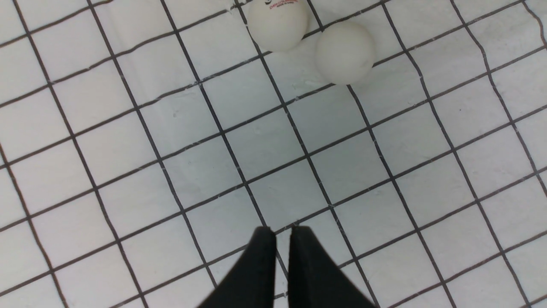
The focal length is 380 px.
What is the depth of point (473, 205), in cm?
26.9
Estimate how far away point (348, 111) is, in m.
0.27
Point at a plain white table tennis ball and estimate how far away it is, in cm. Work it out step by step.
Position in the image: (344, 50)
Edge pixels: (345, 21), (345, 84)
Size in pixels = 84 - 21 = 63 px
True size ≈ 3.9 cm
Depth = focal length × true size / size in pixels = 380 × 3.9 / 63 = 23.5 cm
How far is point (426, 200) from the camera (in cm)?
26.8
